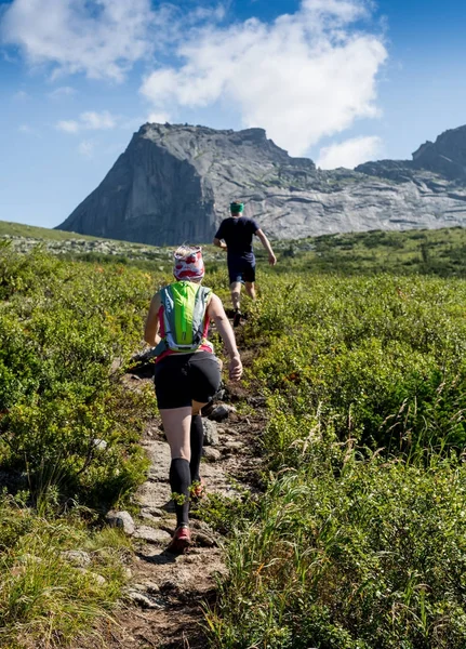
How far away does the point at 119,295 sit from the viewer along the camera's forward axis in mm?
11320

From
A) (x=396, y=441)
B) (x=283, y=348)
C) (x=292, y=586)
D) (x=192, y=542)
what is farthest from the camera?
(x=283, y=348)

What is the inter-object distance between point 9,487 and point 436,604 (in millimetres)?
3304

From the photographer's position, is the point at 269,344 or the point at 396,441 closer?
the point at 396,441

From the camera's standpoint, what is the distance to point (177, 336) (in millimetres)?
4699

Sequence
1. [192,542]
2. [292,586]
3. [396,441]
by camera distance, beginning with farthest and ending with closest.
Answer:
[396,441] → [192,542] → [292,586]

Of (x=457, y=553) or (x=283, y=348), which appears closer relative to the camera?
(x=457, y=553)

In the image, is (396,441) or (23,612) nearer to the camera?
(23,612)

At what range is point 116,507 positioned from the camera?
4.91 metres

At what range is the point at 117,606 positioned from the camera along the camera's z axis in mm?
3580

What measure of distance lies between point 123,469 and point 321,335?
391 centimetres

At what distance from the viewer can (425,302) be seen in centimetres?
1138

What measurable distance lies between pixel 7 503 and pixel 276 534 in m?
1.88

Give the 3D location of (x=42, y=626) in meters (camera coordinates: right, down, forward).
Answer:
(-0.97, 1.54, 3.13)

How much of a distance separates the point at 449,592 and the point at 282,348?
5.47 meters

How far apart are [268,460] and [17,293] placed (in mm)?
6988

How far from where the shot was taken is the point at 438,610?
2822mm

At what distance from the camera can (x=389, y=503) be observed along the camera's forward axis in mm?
3518

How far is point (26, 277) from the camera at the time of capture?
11617 millimetres

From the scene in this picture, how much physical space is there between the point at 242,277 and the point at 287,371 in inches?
196

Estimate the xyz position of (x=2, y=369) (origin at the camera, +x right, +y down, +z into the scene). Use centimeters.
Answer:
(-216, 42, 577)

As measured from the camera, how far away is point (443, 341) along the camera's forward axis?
7594mm

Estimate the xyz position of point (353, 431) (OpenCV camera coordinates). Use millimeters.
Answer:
(1134, 1007, 5805)
